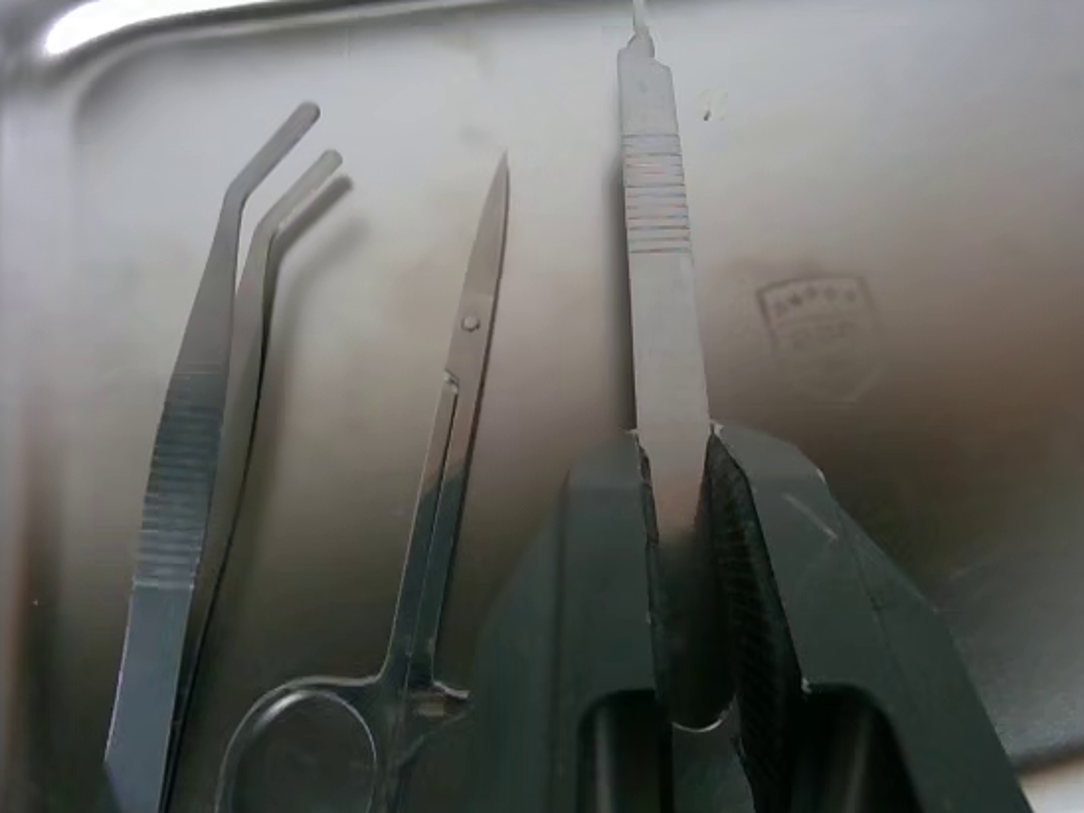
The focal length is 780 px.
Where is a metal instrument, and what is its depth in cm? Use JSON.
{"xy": [169, 612], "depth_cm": 10.7}
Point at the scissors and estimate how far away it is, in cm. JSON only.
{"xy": [400, 701], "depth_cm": 10.1}
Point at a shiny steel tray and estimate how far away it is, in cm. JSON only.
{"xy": [1069, 105], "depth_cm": 16.3}
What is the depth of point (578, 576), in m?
0.069
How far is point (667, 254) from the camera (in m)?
0.113
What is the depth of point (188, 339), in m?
0.128
